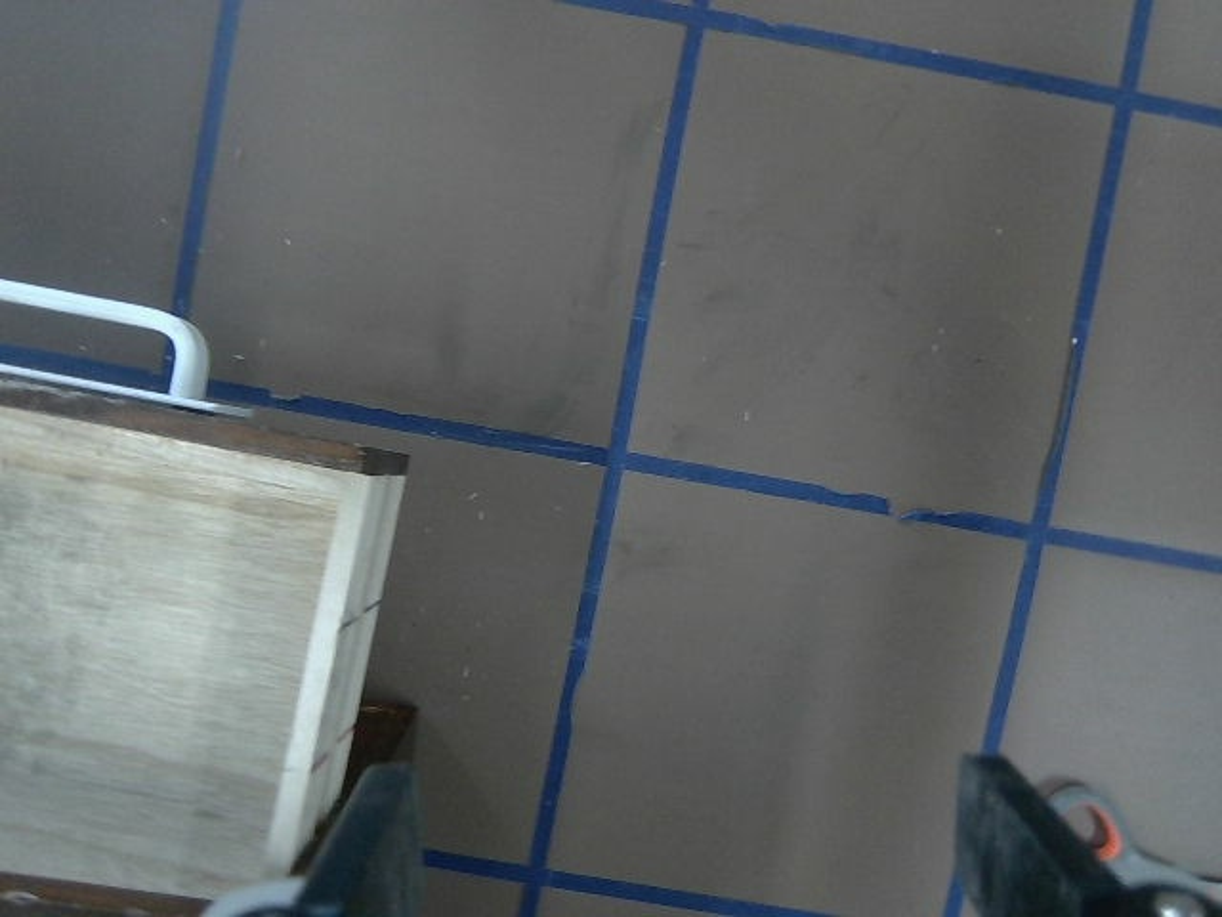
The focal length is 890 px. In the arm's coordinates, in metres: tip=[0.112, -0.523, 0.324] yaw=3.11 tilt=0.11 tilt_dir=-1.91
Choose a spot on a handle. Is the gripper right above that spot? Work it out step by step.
Handle: pixel (188, 381)
Where the gripper would land: (623, 564)
Offset right in the picture ≈ -0.164 m
Offset up in the picture ≈ 0.090 m
Picture right, in the arm's axes = (cos(yaw), sin(yaw)) = (cos(3.11), sin(3.11)) = (-1.000, 0.032)
Picture up, in the arm's axes = (-sin(yaw), cos(yaw)) = (-0.032, -1.000)
Move = offset right × picture right + offset up × picture up = -0.164 × (-1.000, 0.032) + 0.090 × (-0.032, -1.000) = (0.161, -0.095) m
Target = tip + move = (0.112, -0.523) + (0.161, -0.095) = (0.273, -0.618) m
Length of the move = √(0.161² + (-0.095)²) = 0.187 m
Lined up (within 0.02 m)? 0.187 ≥ 0.02, so no
